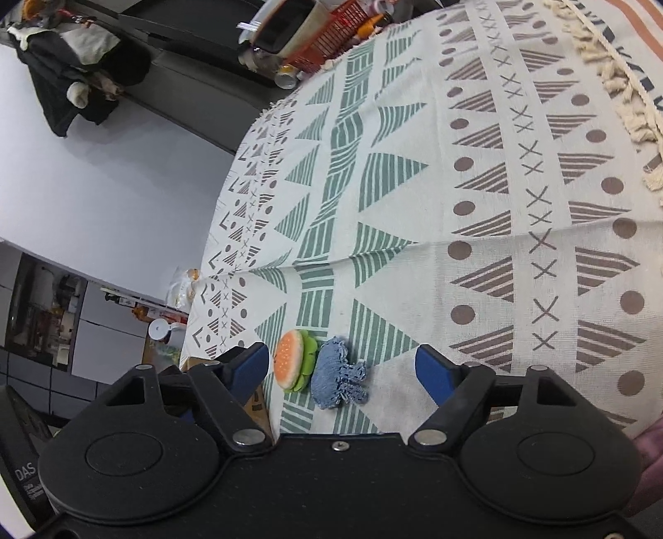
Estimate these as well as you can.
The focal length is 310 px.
### Measure the spot at pixel <111, 190> to the spot at pixel <346, 67>, straight line.
A. 62.2 centimetres
B. 128.6 centimetres
C. 30.1 centimetres
B.

### please estimate depth for the spot at pixel <111, 190>
A. 168.6 centimetres
B. 112.1 centimetres
C. 381.1 centimetres
D. 253.5 centimetres
B.

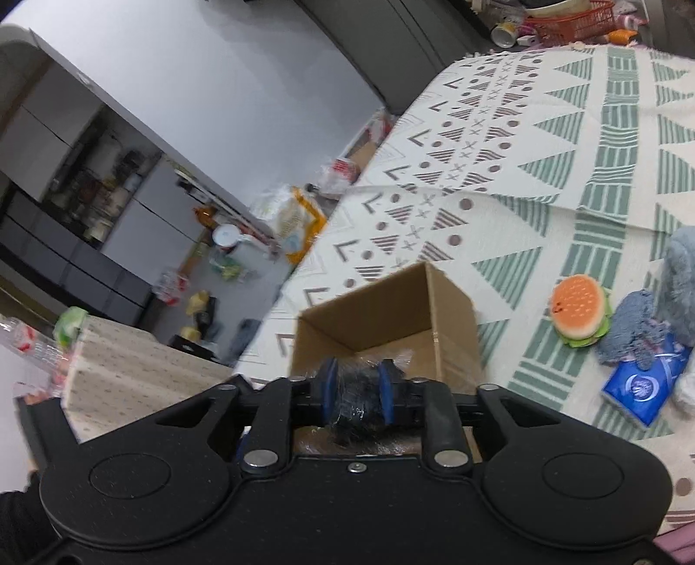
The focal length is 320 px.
### Measure the spot at pixel <372, 254> to the spot at pixel <544, 246>, straight line.
A. 38.7 centimetres
B. 22.7 centimetres
B.

### please estimate depth for the spot at pixel <126, 189>
A. 85.4 centimetres
B. 39.5 centimetres
C. 184.6 centimetres
C.

